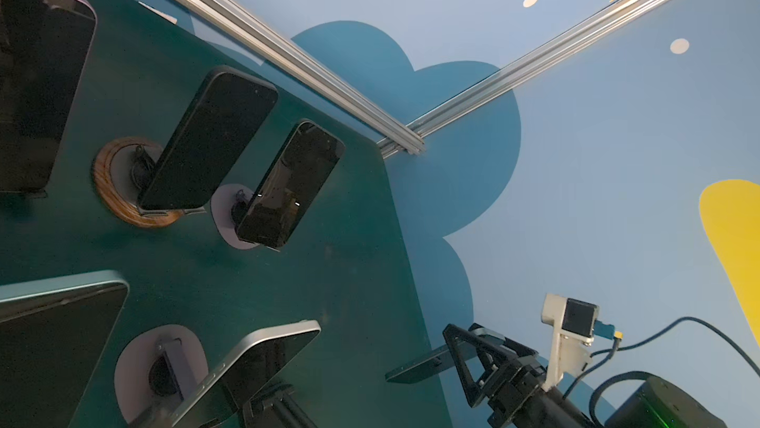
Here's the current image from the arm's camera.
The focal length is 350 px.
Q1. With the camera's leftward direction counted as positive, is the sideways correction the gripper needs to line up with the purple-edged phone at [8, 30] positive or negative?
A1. Positive.

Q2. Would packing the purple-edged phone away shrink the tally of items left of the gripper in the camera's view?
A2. Yes.

